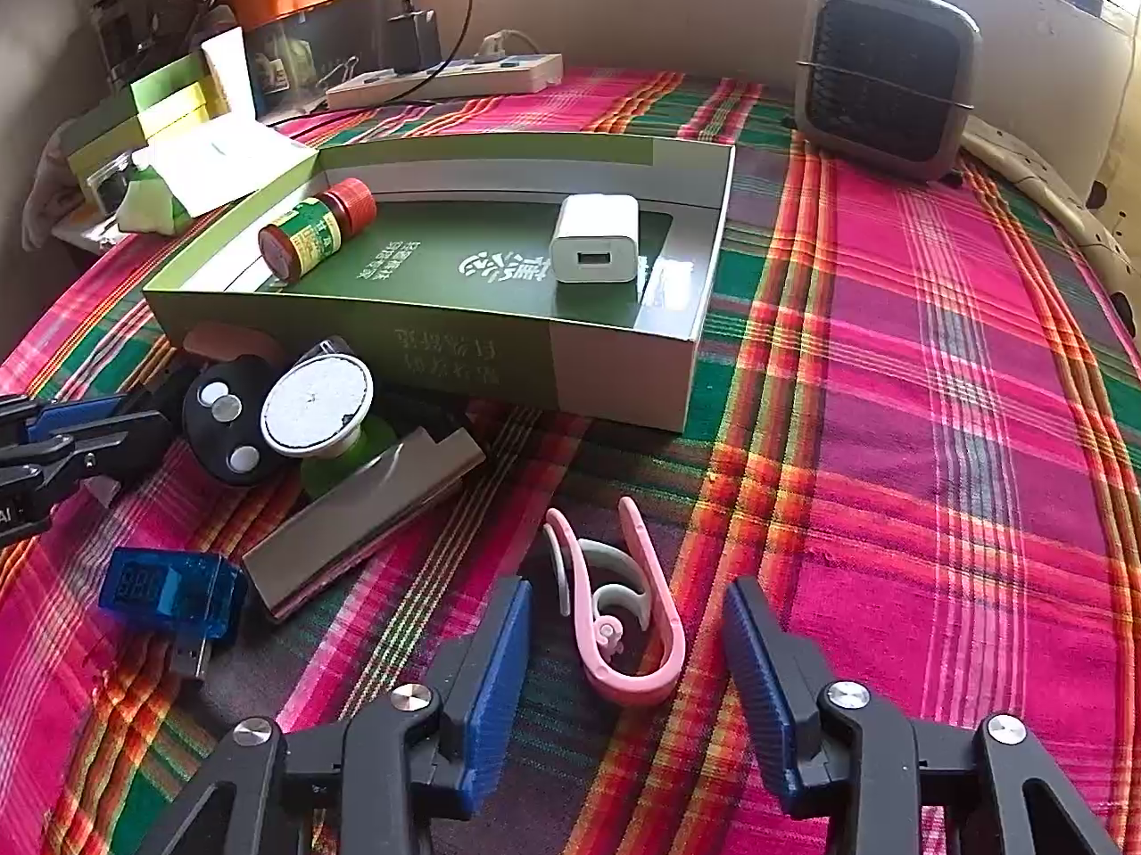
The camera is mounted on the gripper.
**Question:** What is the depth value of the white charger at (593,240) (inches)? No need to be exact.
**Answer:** Looks like 8 in.

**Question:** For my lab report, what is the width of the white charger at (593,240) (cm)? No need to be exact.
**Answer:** 3 cm wide.

